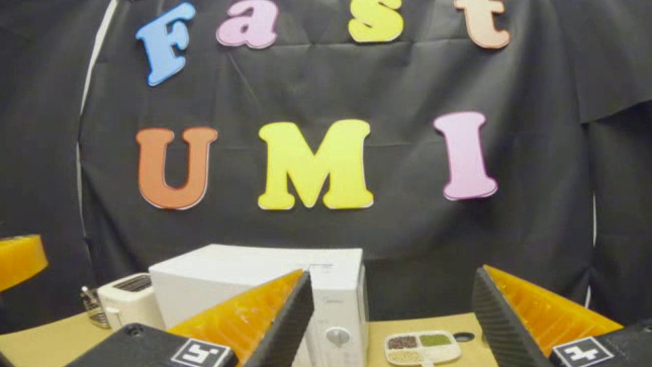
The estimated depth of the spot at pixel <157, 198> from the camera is 101.3 cm.
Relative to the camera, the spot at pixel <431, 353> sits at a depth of 61.0 cm.
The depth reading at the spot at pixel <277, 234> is 99.2 cm.
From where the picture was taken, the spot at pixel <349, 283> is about 54.6 cm away.
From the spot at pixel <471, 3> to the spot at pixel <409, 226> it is 95.3 cm.
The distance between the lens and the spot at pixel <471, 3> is 94.1 cm.
